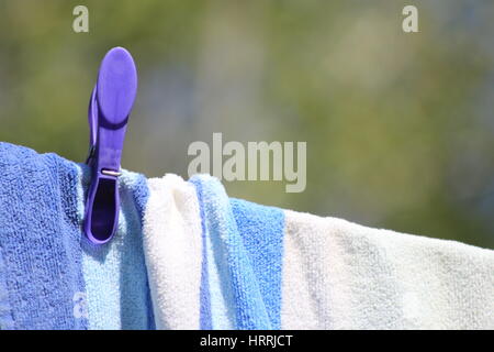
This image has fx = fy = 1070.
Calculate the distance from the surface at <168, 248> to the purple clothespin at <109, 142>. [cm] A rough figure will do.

Straight line: 5 centimeters.

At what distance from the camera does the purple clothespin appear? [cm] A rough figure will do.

42 centimeters.

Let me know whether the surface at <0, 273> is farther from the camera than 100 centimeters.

No

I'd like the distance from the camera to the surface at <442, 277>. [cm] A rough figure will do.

Depth: 46 centimeters.

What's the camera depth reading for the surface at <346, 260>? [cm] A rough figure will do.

Roughly 45 centimeters from the viewpoint.

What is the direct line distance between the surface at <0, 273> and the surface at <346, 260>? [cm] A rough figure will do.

Close to 14 centimeters.

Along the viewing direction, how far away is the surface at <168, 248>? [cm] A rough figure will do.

Roughly 43 centimeters.

